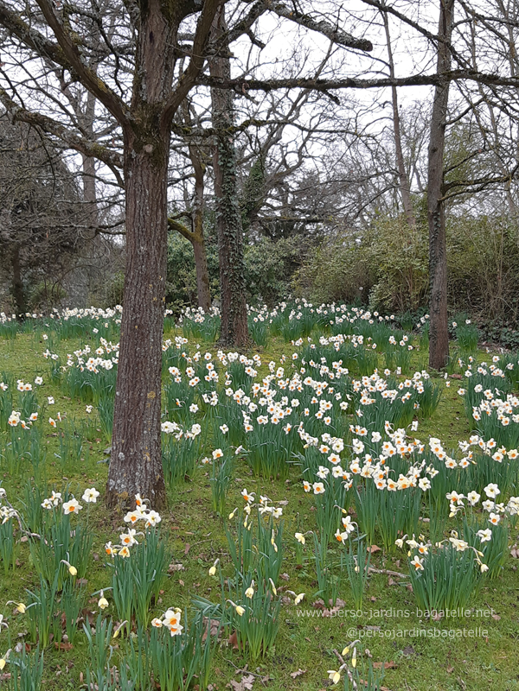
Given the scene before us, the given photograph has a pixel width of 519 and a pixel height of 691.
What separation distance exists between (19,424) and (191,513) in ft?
5.95

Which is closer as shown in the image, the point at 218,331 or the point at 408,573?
the point at 408,573

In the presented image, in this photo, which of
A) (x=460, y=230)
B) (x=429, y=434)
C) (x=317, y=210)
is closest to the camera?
(x=429, y=434)

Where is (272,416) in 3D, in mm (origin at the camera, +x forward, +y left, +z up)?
(3797, -102, -541)

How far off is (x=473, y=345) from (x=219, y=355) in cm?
387

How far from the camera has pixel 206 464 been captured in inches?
160

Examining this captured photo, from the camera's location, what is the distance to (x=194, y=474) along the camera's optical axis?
11.8ft

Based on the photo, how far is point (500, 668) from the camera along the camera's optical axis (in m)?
2.12

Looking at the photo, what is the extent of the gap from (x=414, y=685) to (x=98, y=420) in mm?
3426

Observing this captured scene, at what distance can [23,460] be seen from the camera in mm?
3535

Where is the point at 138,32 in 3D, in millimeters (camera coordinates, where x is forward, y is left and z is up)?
(3139, 757, 1966)

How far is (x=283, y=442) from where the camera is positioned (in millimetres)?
3754

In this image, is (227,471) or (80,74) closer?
(80,74)

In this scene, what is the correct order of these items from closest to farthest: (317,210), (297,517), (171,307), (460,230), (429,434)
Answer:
(297,517) → (429,434) → (460,230) → (171,307) → (317,210)

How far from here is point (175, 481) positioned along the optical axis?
338cm

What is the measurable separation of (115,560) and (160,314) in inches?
58.2

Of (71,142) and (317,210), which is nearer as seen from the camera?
(71,142)

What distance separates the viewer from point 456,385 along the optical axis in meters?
6.23

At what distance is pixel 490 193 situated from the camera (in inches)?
405

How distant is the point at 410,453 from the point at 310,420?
2.61ft

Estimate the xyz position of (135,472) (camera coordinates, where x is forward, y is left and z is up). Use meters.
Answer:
(3.07, 0.76, -0.78)

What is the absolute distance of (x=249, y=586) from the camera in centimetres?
212

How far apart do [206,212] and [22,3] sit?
358 inches
